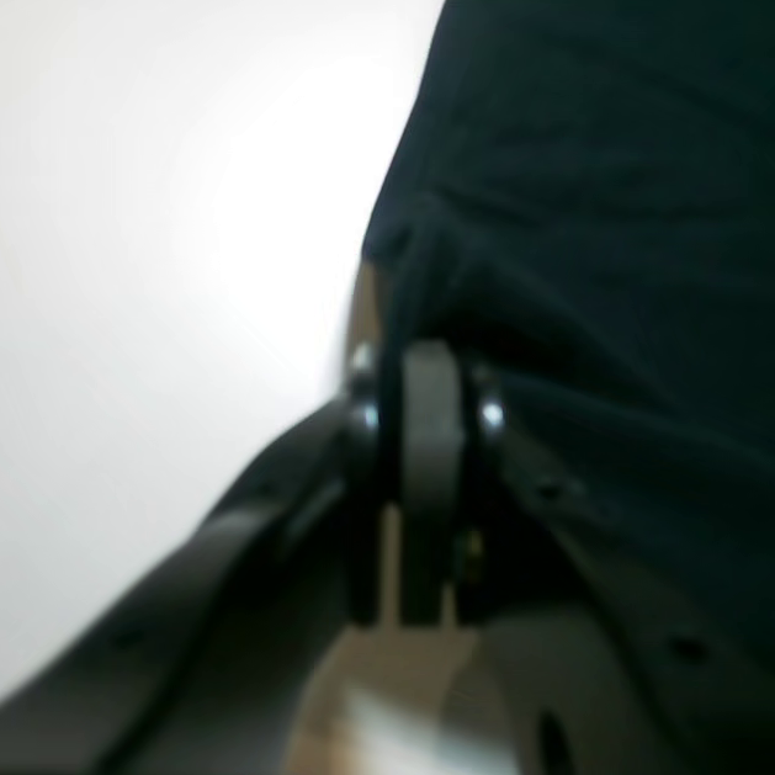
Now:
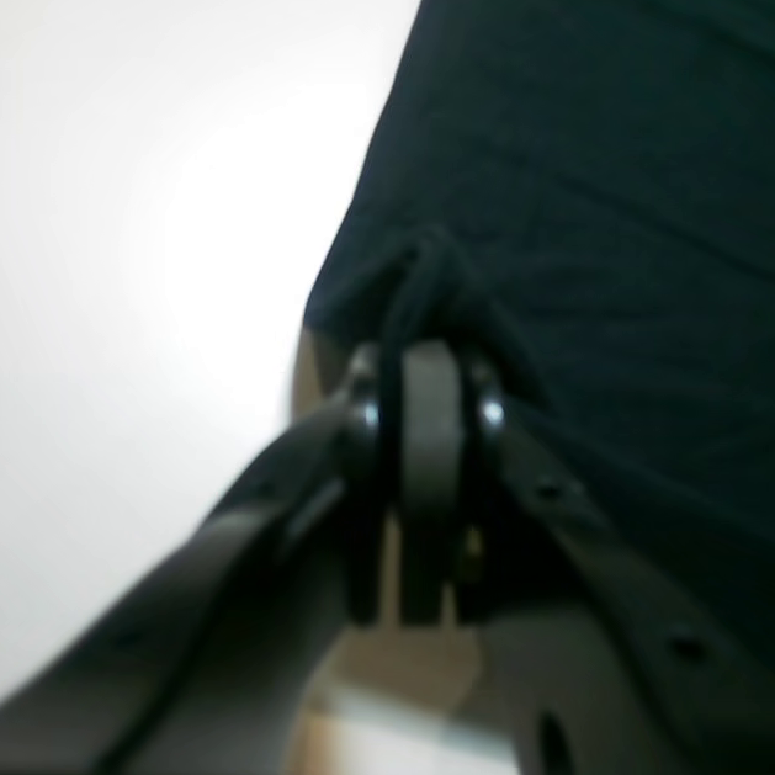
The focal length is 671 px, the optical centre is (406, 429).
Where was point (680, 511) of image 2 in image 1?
[754, 407]
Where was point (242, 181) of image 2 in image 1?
[300, 79]
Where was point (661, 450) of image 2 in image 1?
[734, 345]
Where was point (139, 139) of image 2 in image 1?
[195, 39]
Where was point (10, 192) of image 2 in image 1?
[71, 95]
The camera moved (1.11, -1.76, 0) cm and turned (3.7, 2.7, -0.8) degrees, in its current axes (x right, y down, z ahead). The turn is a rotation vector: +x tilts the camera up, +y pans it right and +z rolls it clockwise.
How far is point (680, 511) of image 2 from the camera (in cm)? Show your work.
Same point in image 1: (754, 407)
Lens distortion: small
With the camera's turn undone = (754, 407) rotated by (-3.7, -2.7, 0.8) degrees = (715, 455)
Shift in y = 455 - 511 = -56 px
Pixels from centre = 455 - 429 = 26 px
Depth = (focal length * move down - pixels from centre * move ahead) / shift = (671 * (-1.76) - 26 * 0) / (-56) = (-1180.96 - 0) / (-56) = -1180.96 / (-56) = 21.1 cm
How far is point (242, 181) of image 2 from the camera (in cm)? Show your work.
Same point in image 1: (300, 79)
Lens distortion: small
With the camera's turn undone = (300, 79) rotated by (-3.7, -2.7, 0.8) degrees = (276, 128)
Shift in y = 128 - 181 = -53 px
Pixels from centre = 128 - 429 = -301 px
Depth = (focal length * move down - pixels from centre * move ahead) / shift = (671 * (-1.76) - (-301) * 0) / (-53) = (-1180.96 - 0) / (-53) = -1180.96 / (-53) = 22.3 cm
